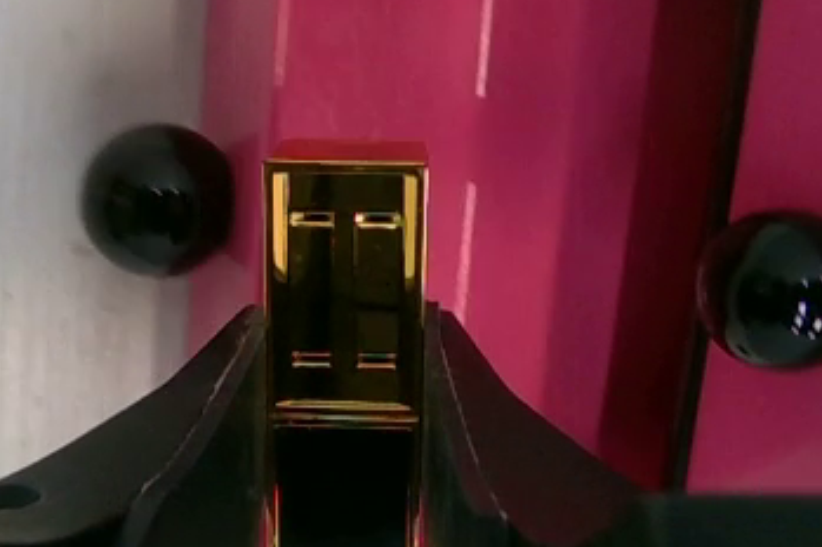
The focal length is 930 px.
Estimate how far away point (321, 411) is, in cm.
13.4
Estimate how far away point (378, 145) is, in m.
0.145
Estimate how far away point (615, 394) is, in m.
0.255
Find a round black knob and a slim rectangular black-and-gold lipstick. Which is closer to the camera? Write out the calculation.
Round black knob: at (787, 284), depth ≈ 16.2 cm
Slim rectangular black-and-gold lipstick: at (347, 218), depth ≈ 13.6 cm
Compare the depths: 13.6 < 16.2
Closer to the camera: slim rectangular black-and-gold lipstick
